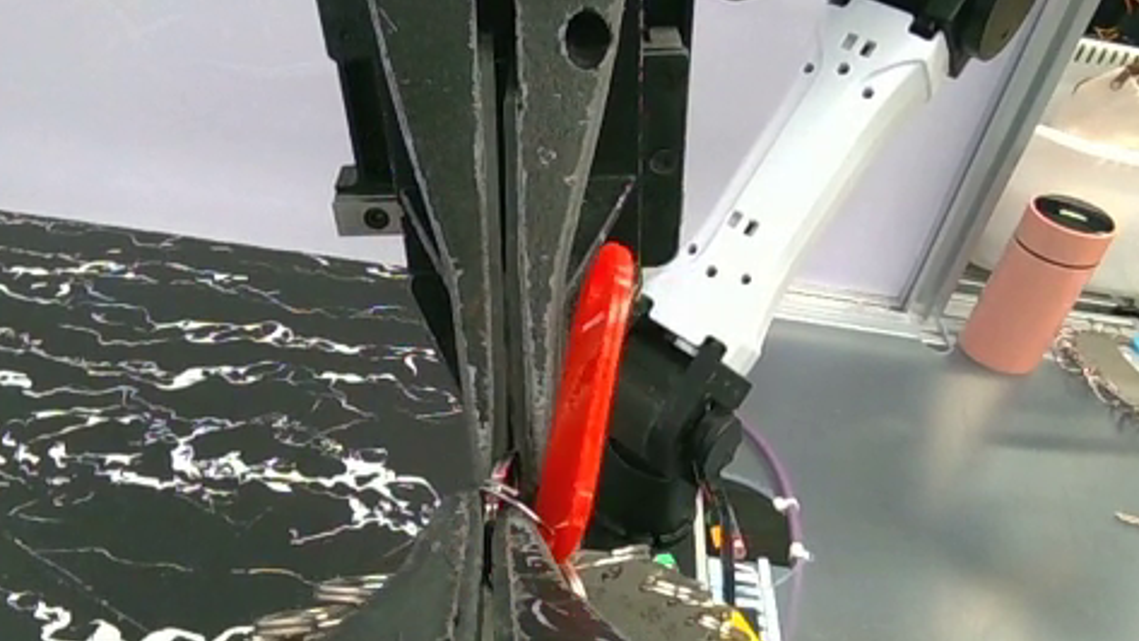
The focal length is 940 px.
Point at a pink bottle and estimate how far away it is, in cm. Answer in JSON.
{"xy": [1051, 256], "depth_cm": 69.7}
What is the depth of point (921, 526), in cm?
62.4
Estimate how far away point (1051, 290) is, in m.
0.71
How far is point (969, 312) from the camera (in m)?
0.82
